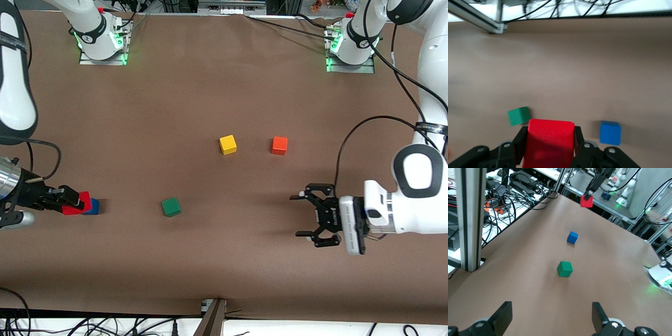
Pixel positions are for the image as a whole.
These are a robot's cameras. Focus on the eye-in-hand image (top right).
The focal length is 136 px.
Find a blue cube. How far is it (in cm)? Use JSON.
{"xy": [610, 132], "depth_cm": 33.8}
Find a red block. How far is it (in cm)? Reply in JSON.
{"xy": [550, 140], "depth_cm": 13.5}
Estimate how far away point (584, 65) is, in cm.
42.2
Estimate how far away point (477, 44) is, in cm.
55.6
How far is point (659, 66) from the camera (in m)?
0.363
